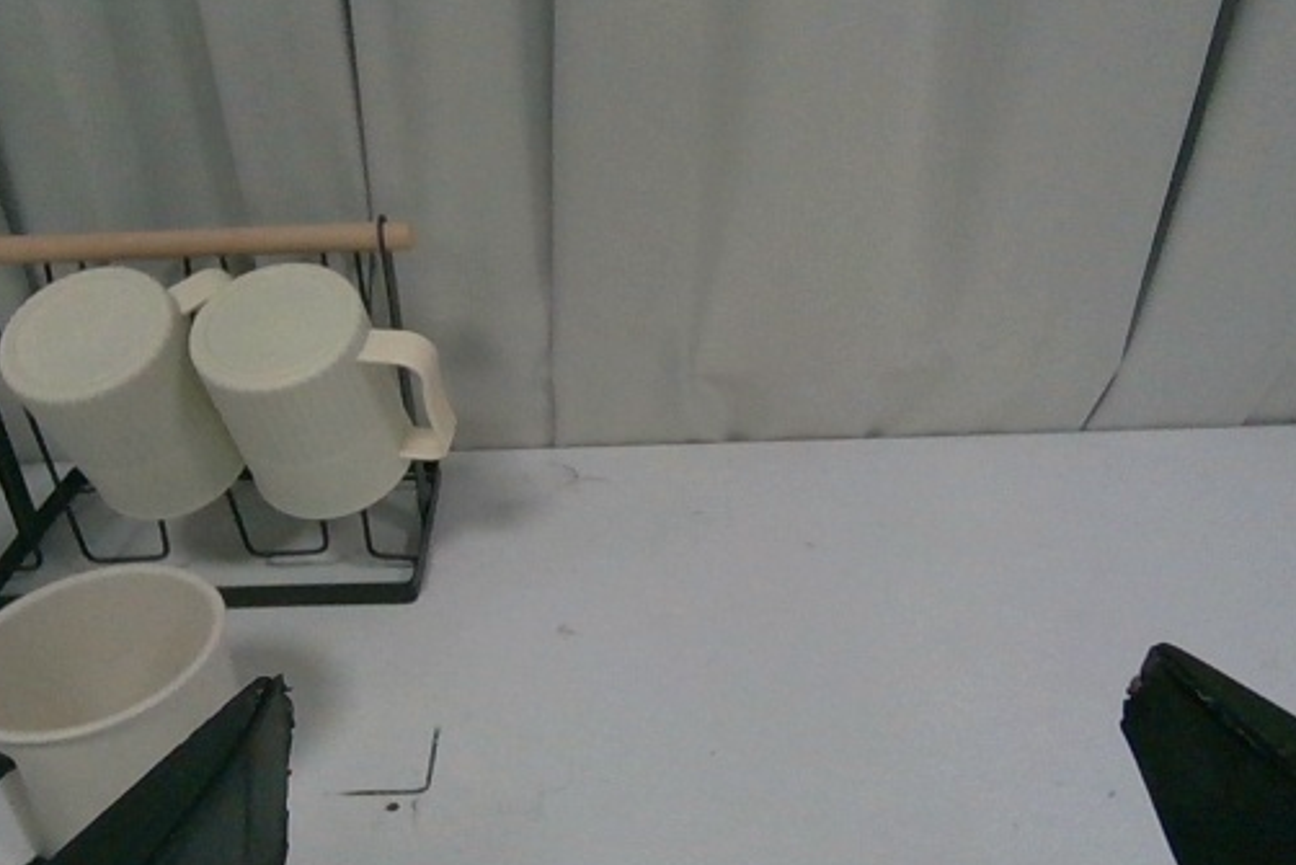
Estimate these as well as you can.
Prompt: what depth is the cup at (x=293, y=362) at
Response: approximately 0.422 meters

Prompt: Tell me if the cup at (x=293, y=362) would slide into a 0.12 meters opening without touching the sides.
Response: yes

